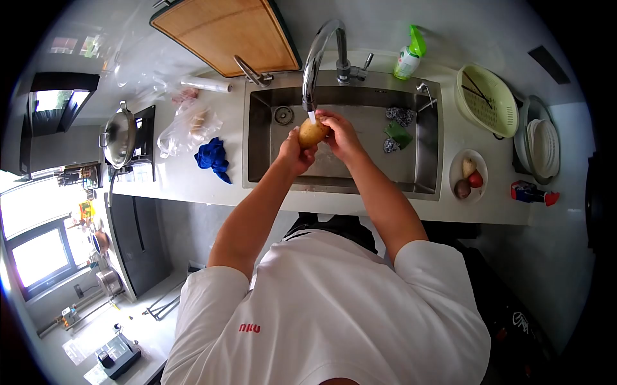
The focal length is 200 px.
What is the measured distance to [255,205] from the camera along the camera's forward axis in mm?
404

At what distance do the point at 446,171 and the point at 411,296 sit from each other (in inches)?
22.41

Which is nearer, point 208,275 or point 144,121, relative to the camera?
point 208,275

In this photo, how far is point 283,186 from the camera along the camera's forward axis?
0.460 meters

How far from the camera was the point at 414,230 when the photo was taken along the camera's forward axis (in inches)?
13.06

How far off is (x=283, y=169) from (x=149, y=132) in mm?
900

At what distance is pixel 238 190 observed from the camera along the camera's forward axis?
73.4 cm

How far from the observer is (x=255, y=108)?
0.843 meters

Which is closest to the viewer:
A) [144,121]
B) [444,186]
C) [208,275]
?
[208,275]

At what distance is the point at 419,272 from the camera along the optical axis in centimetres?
24.2

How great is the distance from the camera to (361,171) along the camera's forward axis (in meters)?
0.438

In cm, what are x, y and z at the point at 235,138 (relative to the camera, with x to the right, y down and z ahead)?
(-24.6, -24.4, 70.0)

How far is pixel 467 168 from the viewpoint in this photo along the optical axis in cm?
48.8

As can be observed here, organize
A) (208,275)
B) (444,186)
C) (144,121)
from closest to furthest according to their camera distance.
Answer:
(208,275)
(444,186)
(144,121)

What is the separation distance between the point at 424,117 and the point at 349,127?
500mm

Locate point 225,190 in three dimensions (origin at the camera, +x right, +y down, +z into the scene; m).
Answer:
(-0.303, -0.047, 0.758)

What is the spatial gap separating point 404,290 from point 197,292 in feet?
1.025

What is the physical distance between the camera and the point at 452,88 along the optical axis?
18.59 inches

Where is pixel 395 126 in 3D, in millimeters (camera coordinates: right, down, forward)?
(410, -324, 740)

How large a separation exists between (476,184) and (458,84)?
1.140 ft

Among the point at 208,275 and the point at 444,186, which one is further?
the point at 444,186

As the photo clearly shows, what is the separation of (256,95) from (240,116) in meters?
0.149
